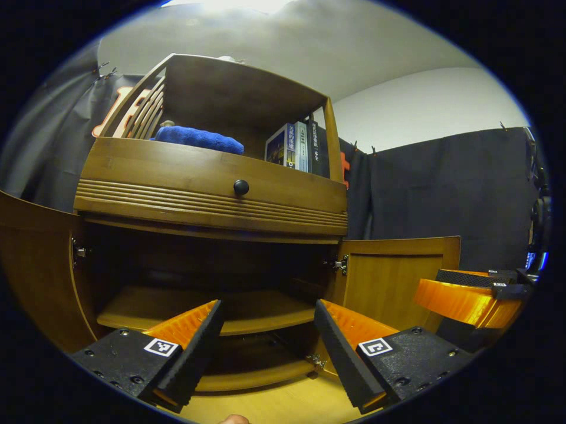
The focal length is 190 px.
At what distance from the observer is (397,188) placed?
38.56 inches

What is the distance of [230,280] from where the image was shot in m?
0.590

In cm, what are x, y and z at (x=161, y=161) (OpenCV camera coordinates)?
(-18.8, -9.2, 24.0)

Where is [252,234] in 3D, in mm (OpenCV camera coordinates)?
(-50, 43, 306)

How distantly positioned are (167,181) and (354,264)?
1.266ft

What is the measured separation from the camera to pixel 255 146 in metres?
0.719

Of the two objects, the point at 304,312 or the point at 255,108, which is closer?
the point at 304,312

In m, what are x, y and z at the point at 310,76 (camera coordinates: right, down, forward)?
(0.298, -1.516, 1.385)

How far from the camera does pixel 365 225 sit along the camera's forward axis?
44.25 inches

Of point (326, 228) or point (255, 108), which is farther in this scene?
point (255, 108)

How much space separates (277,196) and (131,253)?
501 mm

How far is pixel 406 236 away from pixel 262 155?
881 mm

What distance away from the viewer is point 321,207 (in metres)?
0.380

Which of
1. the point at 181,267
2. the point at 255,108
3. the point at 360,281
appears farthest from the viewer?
the point at 255,108

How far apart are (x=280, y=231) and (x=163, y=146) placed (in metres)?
0.259

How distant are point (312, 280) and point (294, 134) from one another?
48.4 cm

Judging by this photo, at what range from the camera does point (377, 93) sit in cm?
125.5

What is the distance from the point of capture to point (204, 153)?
0.281 m

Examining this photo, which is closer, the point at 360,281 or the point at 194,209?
the point at 194,209

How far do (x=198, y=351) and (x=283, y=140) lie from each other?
23.21 inches

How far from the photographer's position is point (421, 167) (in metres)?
0.919

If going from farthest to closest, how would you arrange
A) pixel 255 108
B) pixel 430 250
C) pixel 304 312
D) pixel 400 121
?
pixel 400 121
pixel 255 108
pixel 304 312
pixel 430 250

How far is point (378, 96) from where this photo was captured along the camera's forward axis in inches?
49.12
